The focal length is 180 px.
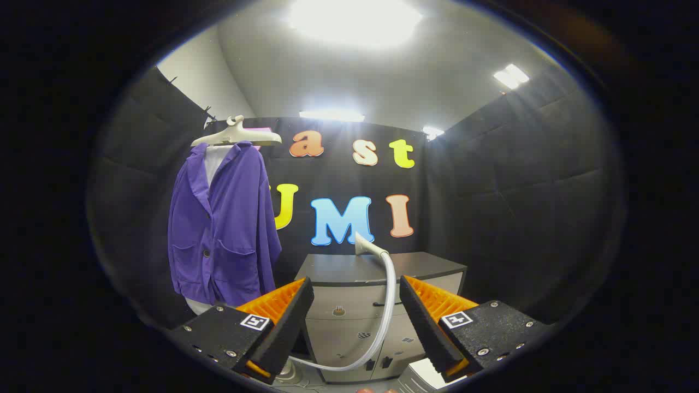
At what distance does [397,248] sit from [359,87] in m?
2.970

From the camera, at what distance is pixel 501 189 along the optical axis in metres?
0.632

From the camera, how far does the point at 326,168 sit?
1050 millimetres

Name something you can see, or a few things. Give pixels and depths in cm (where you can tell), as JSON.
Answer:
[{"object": "grey cabinet", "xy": [349, 267], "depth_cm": 53.4}, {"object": "pale hanger", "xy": [235, 134]}, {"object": "purple jacket", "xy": [224, 224], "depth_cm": 37.5}]

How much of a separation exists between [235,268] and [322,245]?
0.575 m

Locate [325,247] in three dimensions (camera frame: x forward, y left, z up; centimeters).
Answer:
(91.3, 15.6, -26.8)

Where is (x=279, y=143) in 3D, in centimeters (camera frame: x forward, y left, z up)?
(51.9, 24.8, 22.4)

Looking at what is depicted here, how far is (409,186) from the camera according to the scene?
116.4 centimetres

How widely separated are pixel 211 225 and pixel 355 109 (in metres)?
3.601

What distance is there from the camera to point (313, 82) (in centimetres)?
229.0

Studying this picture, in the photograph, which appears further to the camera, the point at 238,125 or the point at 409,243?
the point at 409,243

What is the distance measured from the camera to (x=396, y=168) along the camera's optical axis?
3.889 ft

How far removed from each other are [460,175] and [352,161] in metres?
0.678

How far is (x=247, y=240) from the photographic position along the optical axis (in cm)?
39.9

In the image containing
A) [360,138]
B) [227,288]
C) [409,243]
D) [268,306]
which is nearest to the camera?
[268,306]

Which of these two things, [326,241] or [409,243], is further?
[409,243]

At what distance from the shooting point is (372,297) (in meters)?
0.411

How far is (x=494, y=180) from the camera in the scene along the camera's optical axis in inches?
26.51
